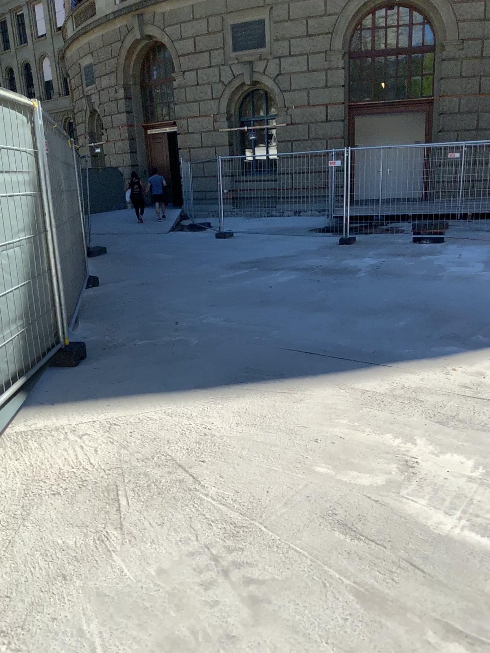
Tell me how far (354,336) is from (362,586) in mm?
2960

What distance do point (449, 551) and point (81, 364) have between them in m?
3.09

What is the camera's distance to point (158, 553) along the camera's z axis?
2.13 m

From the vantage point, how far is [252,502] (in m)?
2.45

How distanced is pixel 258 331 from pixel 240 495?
101 inches

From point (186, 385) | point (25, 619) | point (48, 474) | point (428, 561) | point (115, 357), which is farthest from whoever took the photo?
point (115, 357)

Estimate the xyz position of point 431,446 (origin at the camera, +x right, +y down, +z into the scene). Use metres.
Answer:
(0.98, 0.64, 2.87)

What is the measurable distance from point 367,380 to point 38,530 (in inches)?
93.2

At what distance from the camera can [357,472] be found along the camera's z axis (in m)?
2.66

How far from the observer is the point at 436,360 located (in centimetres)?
416

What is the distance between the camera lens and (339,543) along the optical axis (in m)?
2.16

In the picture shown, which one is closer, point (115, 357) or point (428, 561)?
point (428, 561)

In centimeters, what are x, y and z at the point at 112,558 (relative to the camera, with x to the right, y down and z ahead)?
(-52, 91, 211)

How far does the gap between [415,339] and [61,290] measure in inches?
118

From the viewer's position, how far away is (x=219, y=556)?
2105mm

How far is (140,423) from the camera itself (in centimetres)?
326

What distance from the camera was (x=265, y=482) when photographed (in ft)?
8.55

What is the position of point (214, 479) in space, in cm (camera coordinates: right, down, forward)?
(-15, 75, 264)

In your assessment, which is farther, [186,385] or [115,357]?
[115,357]

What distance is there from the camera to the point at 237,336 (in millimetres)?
4848

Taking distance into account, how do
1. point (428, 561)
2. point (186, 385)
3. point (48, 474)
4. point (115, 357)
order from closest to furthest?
1. point (428, 561)
2. point (48, 474)
3. point (186, 385)
4. point (115, 357)

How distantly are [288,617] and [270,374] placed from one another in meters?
2.25
